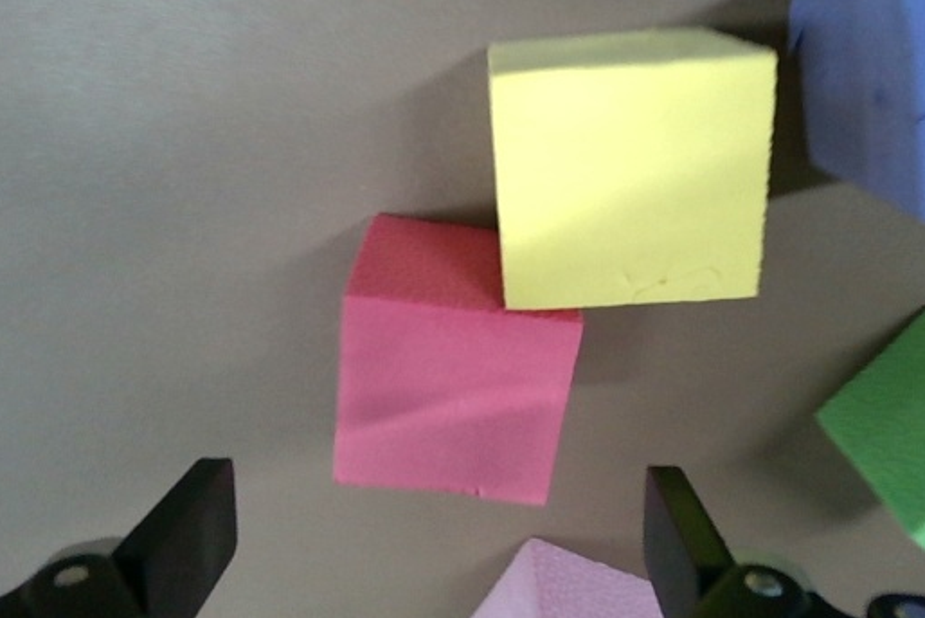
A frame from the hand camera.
So how far away from us is the yellow block at pixel (632, 166) in this picture? Roughly is fine. 6 inches.
Estimate how far from the lens the red block at pixel (452, 373) is. Roughly is fine. 7 inches.
width of the red block at pixel (452, 373)? Roughly is fine. 2 inches.
